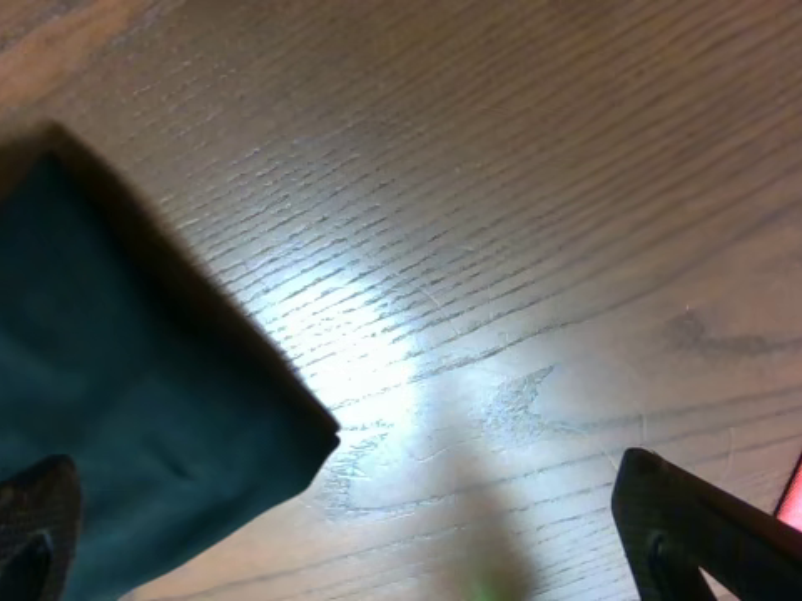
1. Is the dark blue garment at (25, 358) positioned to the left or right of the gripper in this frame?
left
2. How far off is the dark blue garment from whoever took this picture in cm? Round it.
around 21 cm
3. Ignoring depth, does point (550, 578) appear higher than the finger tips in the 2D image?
no
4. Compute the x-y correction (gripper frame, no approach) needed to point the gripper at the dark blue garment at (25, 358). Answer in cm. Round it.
left: 13 cm, down: 4 cm
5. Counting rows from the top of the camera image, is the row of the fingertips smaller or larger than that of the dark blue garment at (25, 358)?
larger
